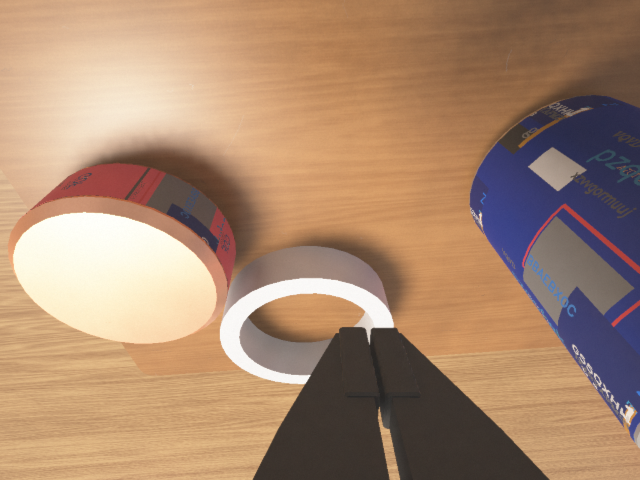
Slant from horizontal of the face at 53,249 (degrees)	0
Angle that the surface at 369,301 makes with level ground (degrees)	0
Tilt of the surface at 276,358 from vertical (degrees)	0
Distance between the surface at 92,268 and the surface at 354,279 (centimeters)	11.3
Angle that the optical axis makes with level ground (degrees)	51
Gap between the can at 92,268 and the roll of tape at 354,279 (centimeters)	0.5
